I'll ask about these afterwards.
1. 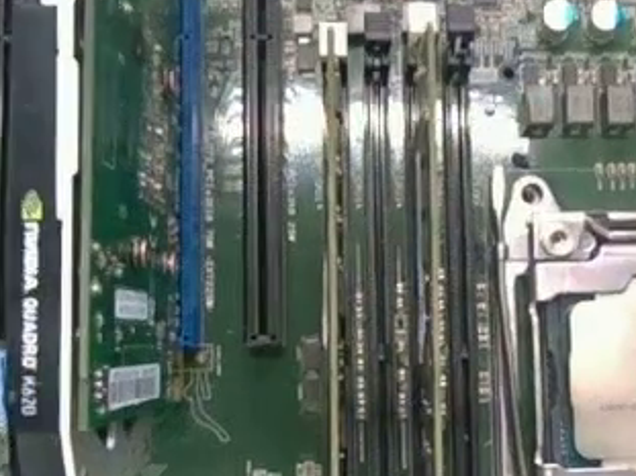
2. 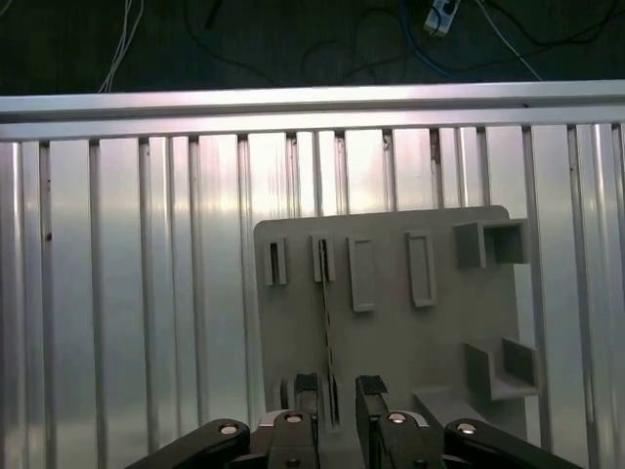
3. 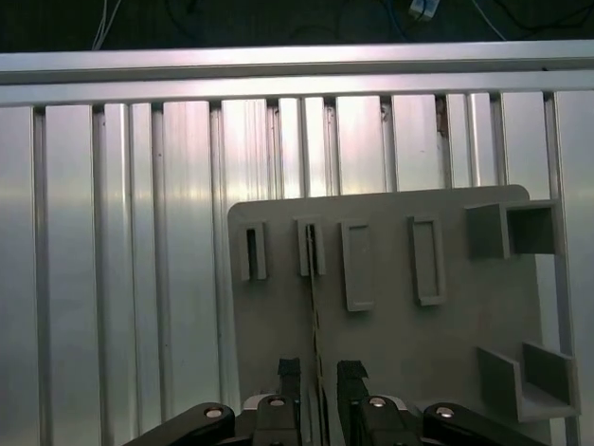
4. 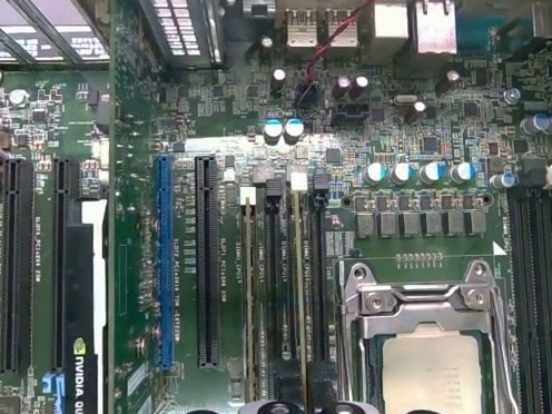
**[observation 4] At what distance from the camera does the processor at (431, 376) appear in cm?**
approx. 18.9 cm

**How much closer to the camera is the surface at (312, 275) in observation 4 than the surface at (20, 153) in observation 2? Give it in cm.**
11.3 cm

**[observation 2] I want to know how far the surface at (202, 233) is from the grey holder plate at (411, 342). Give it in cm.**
approx. 18.7 cm

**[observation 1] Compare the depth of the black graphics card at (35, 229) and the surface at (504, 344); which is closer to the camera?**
the black graphics card at (35, 229)

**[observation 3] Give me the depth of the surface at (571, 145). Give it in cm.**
approx. 27.0 cm

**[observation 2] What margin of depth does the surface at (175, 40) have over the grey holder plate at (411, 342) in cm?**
approx. 83.3 cm

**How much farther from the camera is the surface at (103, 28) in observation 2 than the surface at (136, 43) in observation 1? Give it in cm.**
97.4 cm

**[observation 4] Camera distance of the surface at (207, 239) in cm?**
approx. 19.5 cm

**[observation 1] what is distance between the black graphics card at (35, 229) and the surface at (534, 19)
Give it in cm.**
approx. 13.7 cm

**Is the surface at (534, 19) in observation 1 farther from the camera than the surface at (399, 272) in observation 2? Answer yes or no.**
no

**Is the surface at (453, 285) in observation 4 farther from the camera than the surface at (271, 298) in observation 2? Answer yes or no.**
no

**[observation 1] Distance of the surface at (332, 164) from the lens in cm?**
approx. 20.3 cm

